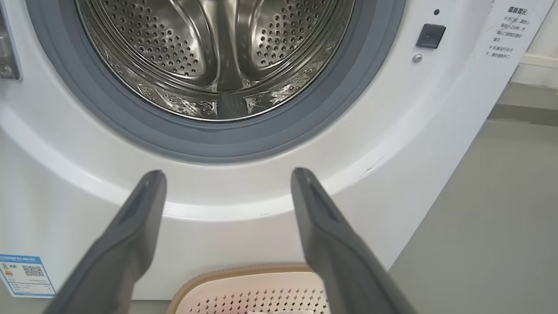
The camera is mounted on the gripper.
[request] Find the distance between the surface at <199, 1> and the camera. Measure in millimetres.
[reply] 519 mm.
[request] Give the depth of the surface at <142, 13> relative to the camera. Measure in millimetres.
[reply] 499 mm.
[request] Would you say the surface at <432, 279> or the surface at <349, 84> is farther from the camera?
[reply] The surface at <432, 279>.
